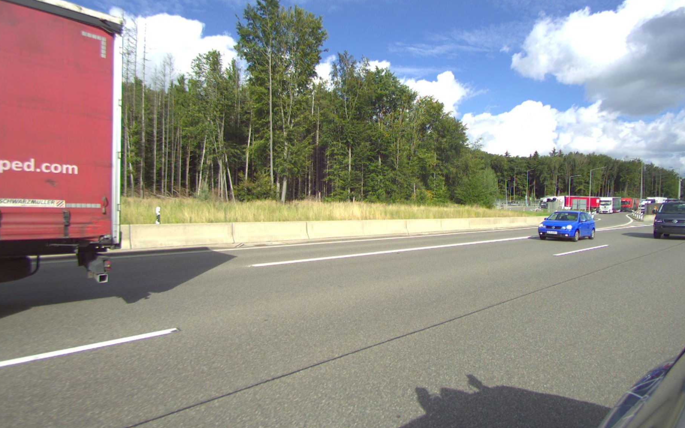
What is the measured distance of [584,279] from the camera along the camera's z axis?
7800 millimetres

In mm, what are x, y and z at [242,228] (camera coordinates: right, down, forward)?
(-3911, 540, 14572)

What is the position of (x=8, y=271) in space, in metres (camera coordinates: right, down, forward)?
(-4.97, 0.82, 5.52)

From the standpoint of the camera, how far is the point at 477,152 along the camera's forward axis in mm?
73892

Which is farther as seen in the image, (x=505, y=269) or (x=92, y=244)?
(x=505, y=269)

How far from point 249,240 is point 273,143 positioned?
3764 centimetres

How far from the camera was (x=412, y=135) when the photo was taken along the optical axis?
7431cm

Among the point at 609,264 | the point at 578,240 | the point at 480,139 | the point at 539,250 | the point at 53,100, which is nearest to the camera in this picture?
the point at 53,100

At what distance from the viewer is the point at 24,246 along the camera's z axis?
4673mm

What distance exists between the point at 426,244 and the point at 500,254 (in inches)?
141

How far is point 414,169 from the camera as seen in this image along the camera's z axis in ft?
230

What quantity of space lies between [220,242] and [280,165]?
3574cm

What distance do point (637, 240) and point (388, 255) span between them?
14212 millimetres

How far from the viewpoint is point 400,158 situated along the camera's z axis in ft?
219

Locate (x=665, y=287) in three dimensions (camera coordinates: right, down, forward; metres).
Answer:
(6.12, 1.34, 7.13)

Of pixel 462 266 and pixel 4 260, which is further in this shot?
pixel 462 266

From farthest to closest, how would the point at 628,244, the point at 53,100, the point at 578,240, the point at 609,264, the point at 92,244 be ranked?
1. the point at 578,240
2. the point at 628,244
3. the point at 609,264
4. the point at 92,244
5. the point at 53,100

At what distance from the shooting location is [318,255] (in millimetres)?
11458

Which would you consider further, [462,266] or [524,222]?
[524,222]

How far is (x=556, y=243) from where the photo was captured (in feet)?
51.9

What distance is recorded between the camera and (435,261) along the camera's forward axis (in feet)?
34.0

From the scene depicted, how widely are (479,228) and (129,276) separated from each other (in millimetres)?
22630

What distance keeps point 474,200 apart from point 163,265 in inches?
2708
